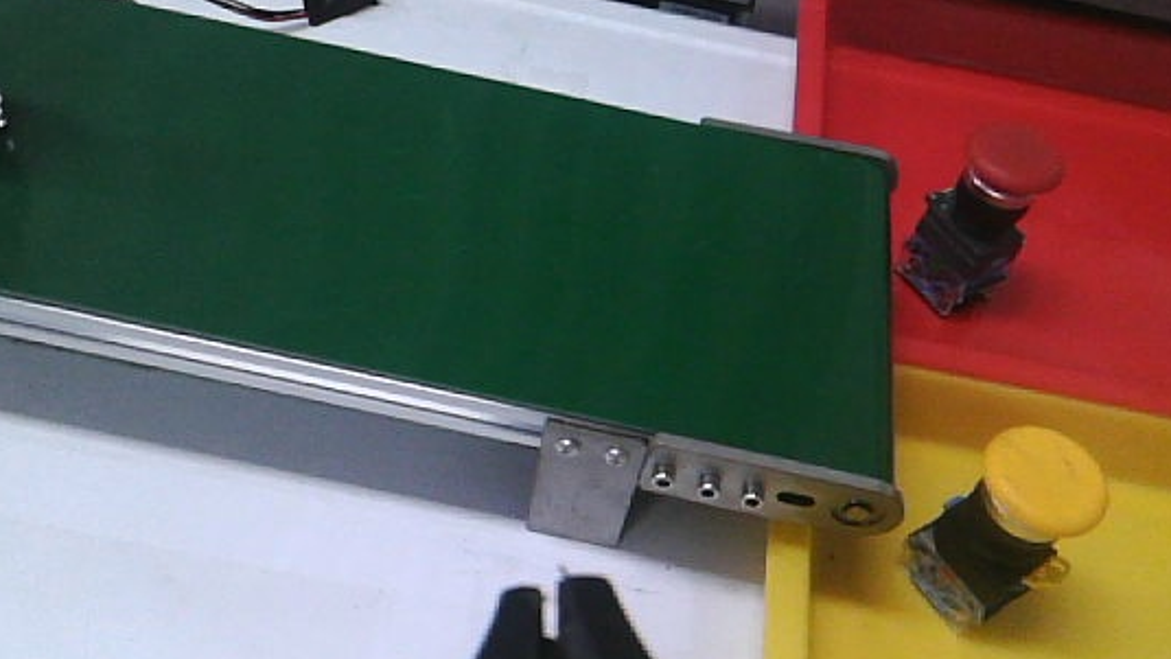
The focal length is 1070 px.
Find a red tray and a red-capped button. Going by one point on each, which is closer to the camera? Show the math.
Red tray: at (1126, 305), depth ≈ 47.9 cm
Red-capped button: at (1014, 158), depth ≈ 41.5 cm
Comparison: 41.5 < 47.9
Closer to the camera: red-capped button
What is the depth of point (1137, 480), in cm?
42.1
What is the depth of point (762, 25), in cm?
58.3
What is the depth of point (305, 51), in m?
0.420
